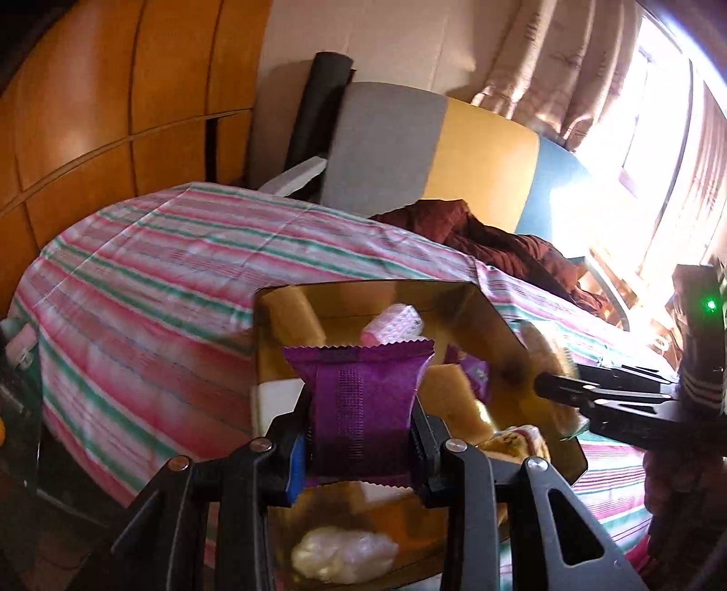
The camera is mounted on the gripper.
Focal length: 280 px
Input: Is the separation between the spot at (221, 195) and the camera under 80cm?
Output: yes
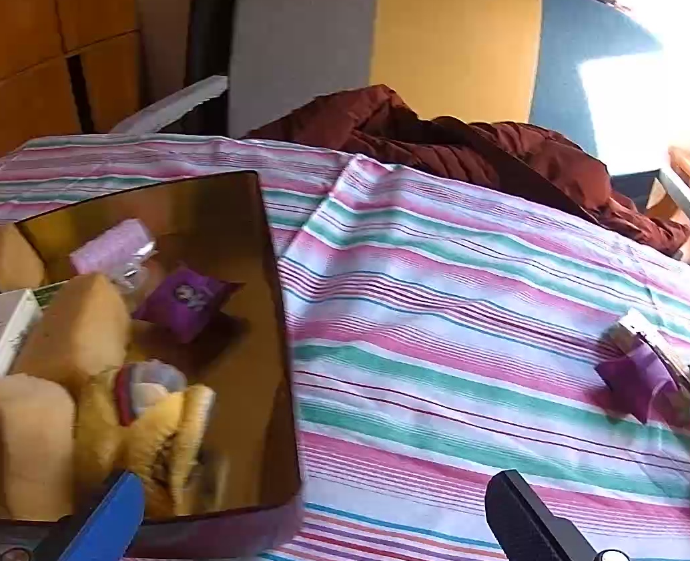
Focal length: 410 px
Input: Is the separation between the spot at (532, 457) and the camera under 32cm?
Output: yes
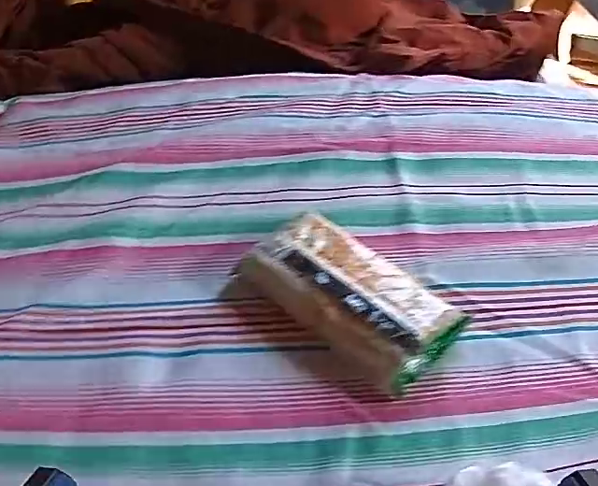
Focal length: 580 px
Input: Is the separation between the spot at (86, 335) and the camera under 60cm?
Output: yes
